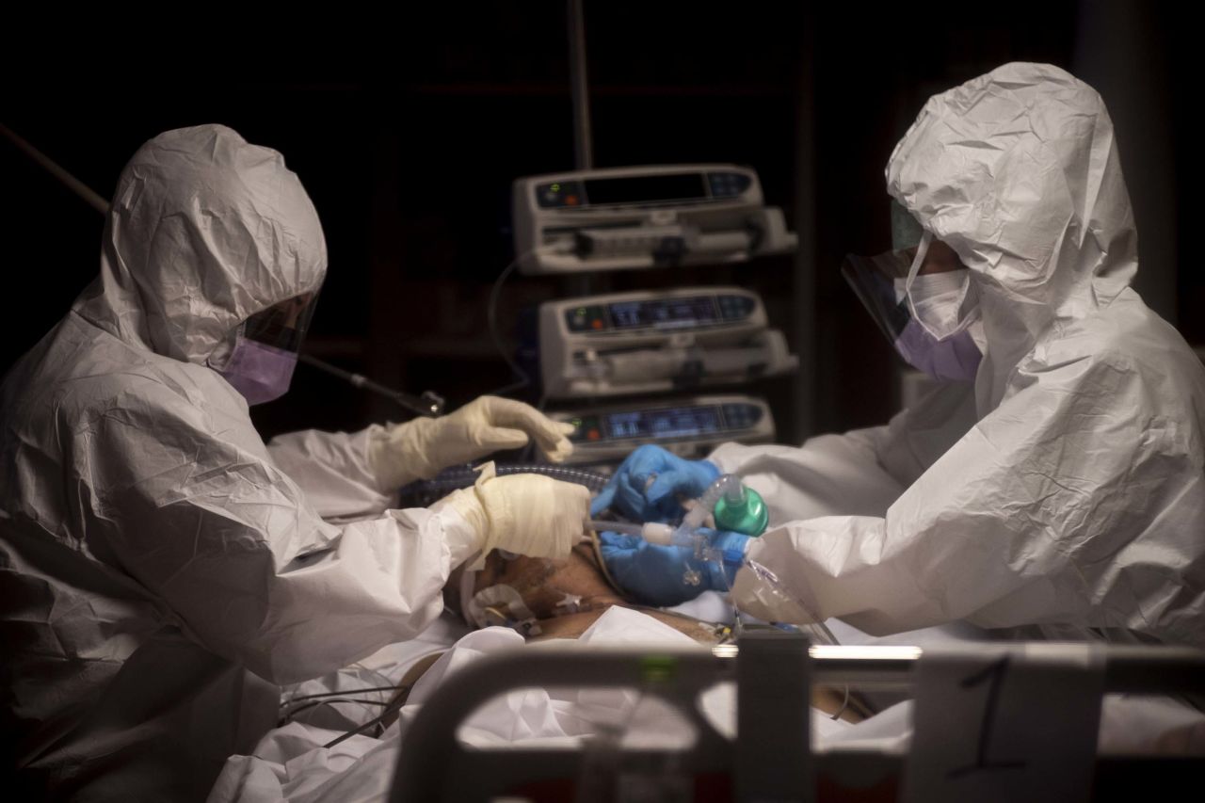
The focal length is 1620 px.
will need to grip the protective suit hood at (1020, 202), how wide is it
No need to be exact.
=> 27 cm.
